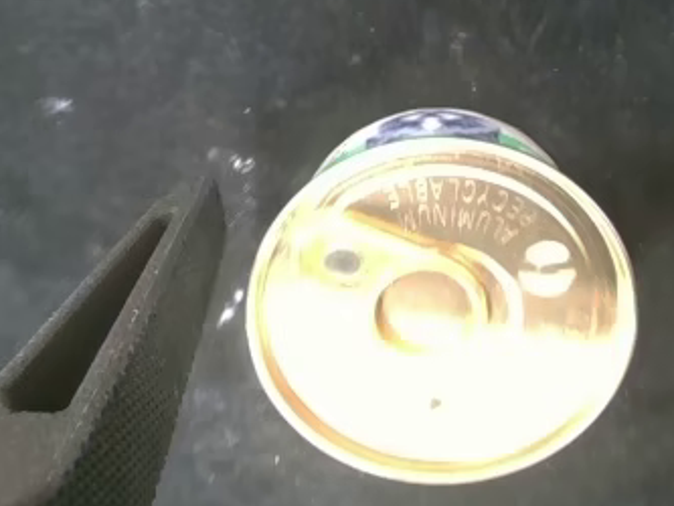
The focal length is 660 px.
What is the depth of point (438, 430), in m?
0.115
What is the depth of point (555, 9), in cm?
12.3
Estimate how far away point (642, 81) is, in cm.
12.8
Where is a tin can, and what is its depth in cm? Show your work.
Pixel: (442, 308)
Edge pixels: (309, 440), (568, 181)
Span in the image = sqrt((568 - 309)**2 + (440 - 181)**2) = 366 px
Physical span ~ 6.1 cm
Depth = focal length * physical span / span in the image = 660 * 6.1 / 366 = 11.0 cm
